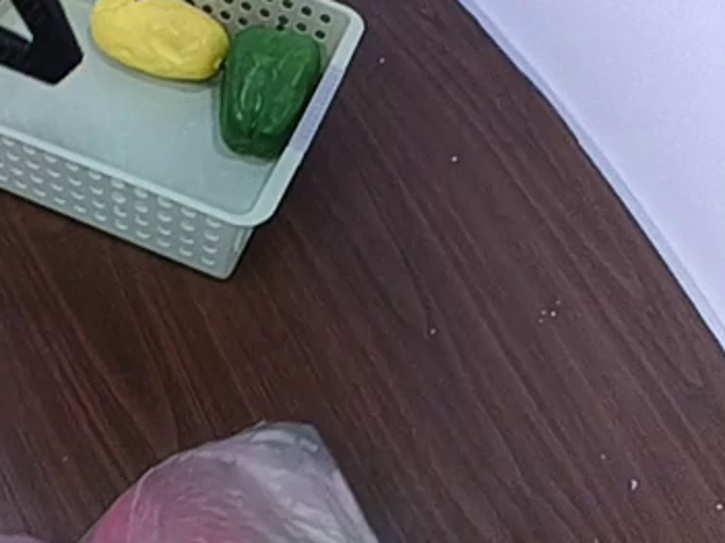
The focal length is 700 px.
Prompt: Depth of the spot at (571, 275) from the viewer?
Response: 52.5 cm

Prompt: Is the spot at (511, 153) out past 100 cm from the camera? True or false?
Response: false

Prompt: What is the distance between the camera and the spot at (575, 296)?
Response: 51.7 cm

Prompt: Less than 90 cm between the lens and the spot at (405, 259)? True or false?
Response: true

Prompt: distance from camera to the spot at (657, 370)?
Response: 50.7 cm

